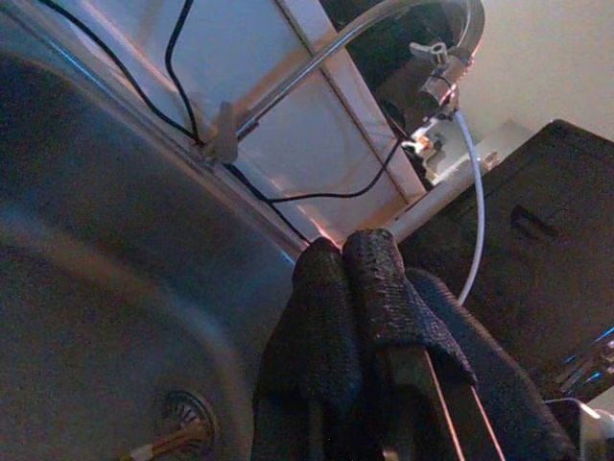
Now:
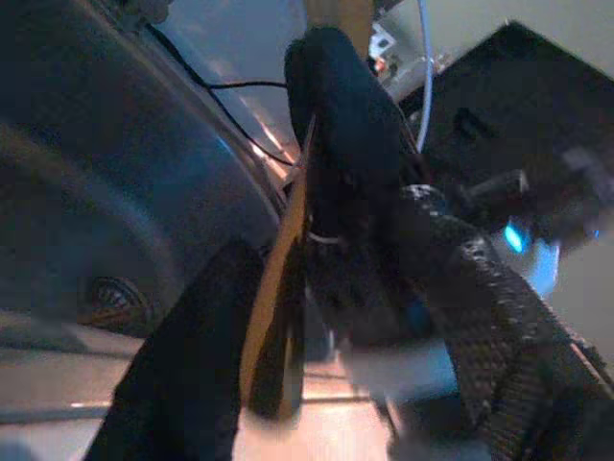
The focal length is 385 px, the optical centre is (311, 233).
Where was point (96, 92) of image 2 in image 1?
[176, 223]
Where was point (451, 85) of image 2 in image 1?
[502, 184]
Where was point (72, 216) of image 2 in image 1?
[151, 333]
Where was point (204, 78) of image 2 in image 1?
[266, 194]
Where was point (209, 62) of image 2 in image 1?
[271, 180]
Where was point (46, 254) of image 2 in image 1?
[129, 374]
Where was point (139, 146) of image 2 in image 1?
[210, 263]
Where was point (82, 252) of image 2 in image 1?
[158, 368]
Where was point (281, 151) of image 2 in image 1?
hidden
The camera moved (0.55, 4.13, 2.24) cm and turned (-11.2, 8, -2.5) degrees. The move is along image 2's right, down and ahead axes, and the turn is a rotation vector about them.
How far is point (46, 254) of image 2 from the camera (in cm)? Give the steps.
In image 1: (129, 374)
Lens distortion: small
Corrected for the turn = (129, 374) rotated by (11.2, -8, 2.5) degrees = (65, 292)
Disparity in y = 292 − 254 = 38 px
Pixels from centre = 292 − 233 = 59 px
Depth = (focal length × move down − pixels from centre × move ahead) / disparity = (385 × 4.13 − 59 × 2.24) / 38 = (1590.05 − 132.16) / 38 = 1457.89 / 38 = 38.4 cm
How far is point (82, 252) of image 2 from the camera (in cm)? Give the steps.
In image 1: (158, 368)
Lens distortion: small
Corrected for the turn = (158, 368) rotated by (11.2, -8, 2.5) degrees = (96, 286)
Disparity in y = 286 − 252 = 34 px
Pixels from centre = 286 − 233 = 53 px
Depth = (focal length × move down − pixels from centre × move ahead) / disparity = (385 × 4.13 − 53 × 2.24) / 34 = (1590.05 − 118.72) / 34 = 1471.33 / 34 = 43.3 cm
